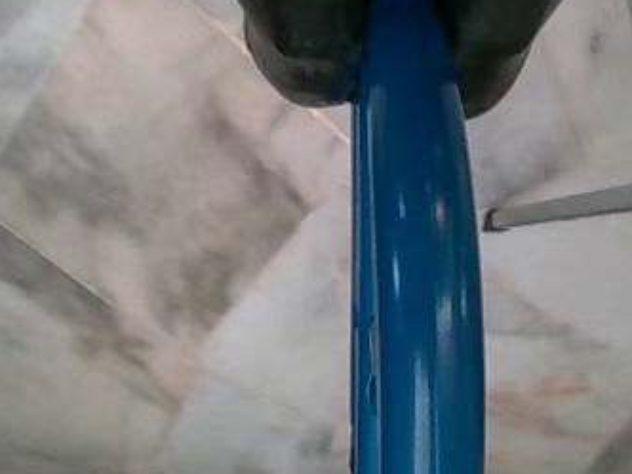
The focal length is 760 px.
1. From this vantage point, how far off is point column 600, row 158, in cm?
About 83.7 centimeters from the camera.
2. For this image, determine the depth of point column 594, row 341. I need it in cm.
Close to 98.6 centimeters.
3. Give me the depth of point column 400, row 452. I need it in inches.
About 2.8 inches.
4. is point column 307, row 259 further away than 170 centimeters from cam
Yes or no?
No.
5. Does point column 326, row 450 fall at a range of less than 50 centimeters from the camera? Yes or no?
No.
